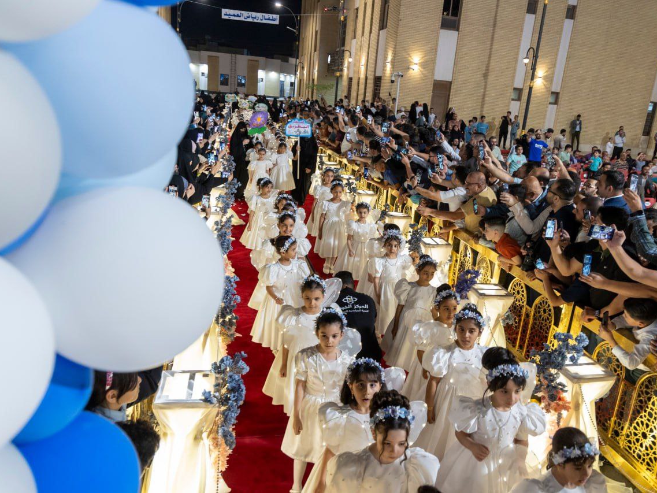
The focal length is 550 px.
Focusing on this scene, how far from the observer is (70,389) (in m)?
1.65

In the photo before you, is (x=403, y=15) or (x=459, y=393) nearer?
(x=459, y=393)

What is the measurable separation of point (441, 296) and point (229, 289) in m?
2.07

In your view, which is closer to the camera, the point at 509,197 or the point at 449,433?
the point at 449,433

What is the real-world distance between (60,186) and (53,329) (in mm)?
385

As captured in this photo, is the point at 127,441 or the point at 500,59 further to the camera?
the point at 500,59

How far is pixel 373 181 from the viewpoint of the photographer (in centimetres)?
1119

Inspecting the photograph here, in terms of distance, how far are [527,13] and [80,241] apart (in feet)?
88.7

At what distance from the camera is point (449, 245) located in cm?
720

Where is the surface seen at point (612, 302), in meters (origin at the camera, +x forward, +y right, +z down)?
(4.40, 2.30, 0.45)

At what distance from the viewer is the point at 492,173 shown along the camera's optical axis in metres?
7.20

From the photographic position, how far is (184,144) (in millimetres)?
8635

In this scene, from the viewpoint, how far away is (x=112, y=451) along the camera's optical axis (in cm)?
172

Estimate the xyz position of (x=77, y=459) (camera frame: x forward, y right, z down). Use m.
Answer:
(1.65, -0.75, 0.63)

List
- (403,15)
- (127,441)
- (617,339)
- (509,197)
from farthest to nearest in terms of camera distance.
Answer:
(403,15) → (509,197) → (617,339) → (127,441)

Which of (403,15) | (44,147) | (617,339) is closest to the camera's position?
(44,147)

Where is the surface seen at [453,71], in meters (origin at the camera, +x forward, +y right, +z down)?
(24.86, 5.71, -7.96)

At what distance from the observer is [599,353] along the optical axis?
4552mm

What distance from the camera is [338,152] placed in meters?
16.2

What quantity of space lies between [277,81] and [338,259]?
57581 mm

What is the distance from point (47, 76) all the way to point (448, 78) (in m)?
25.5

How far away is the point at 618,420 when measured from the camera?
427 centimetres

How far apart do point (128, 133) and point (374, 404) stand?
2375mm
